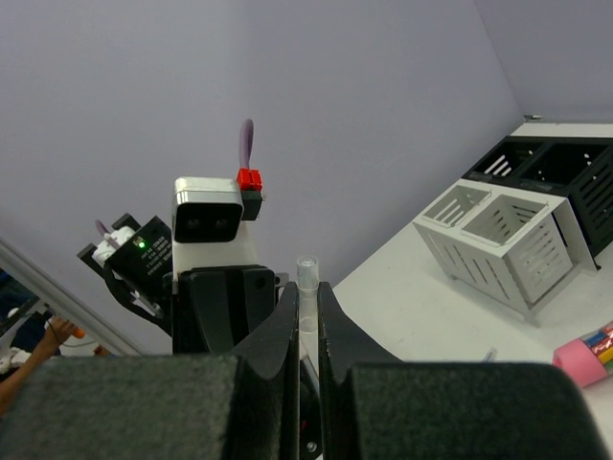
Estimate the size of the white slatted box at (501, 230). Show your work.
Actual span: about 20.6 cm
Endpoints: (459, 181), (555, 293)
Span in the image = sqrt((555 - 459)^2 + (293 - 181)^2) = 148 px
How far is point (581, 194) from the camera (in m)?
0.441
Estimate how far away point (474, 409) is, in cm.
3.1
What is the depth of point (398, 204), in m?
0.880
